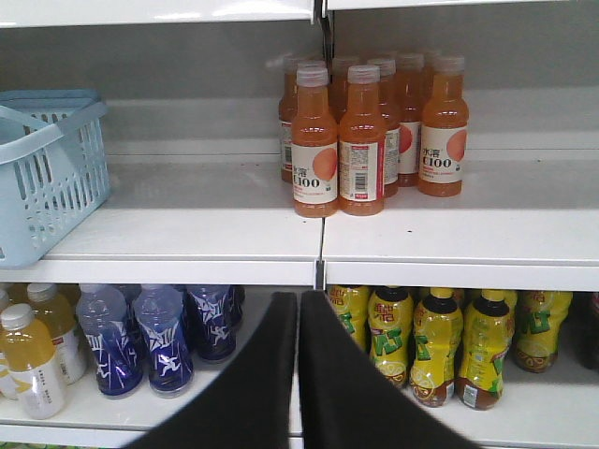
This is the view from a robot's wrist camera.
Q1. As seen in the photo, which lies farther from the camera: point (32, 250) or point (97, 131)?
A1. Point (97, 131)

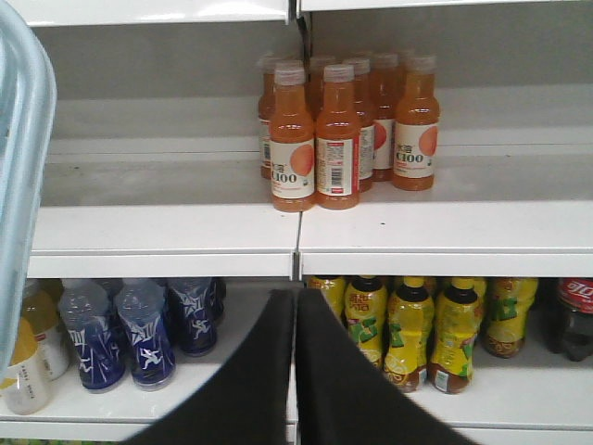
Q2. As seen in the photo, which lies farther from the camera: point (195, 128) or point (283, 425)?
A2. Point (195, 128)

